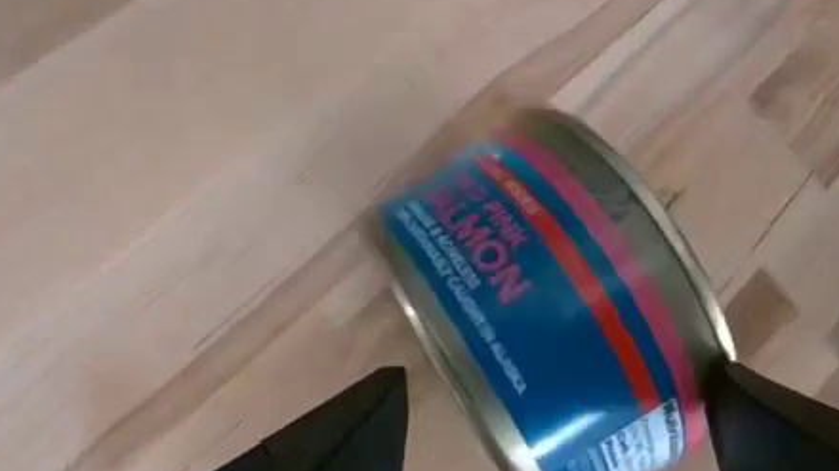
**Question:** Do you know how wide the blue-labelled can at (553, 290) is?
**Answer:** 4.6cm.

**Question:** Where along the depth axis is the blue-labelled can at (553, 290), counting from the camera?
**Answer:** 10.0cm.

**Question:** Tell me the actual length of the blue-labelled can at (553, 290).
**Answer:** 7.0cm.

